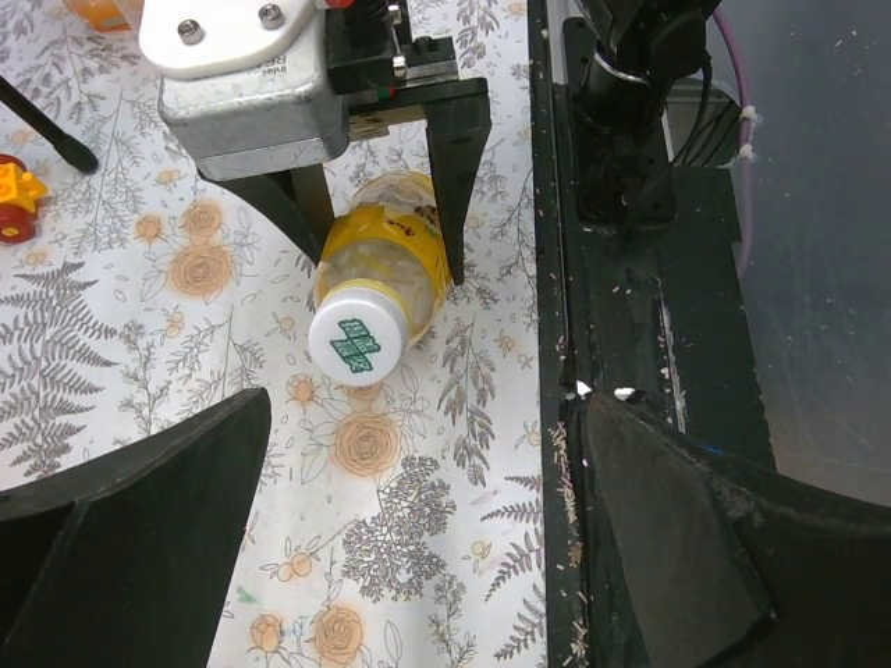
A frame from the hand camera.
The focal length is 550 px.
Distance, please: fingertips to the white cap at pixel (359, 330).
roughly 3.2 cm
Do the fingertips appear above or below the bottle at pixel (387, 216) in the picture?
below
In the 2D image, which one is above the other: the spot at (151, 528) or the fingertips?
the fingertips
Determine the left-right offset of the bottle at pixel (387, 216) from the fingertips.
1.9 cm left
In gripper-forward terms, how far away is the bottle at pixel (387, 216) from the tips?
roughly 10.1 cm
